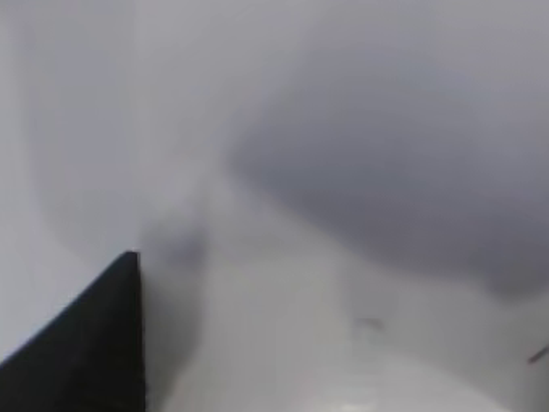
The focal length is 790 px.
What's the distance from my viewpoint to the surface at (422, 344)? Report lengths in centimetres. Measured from the camera, the surface at (422, 344) is 10.9 centimetres away.
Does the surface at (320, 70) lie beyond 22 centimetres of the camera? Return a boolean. False
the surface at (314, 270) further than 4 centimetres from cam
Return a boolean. True
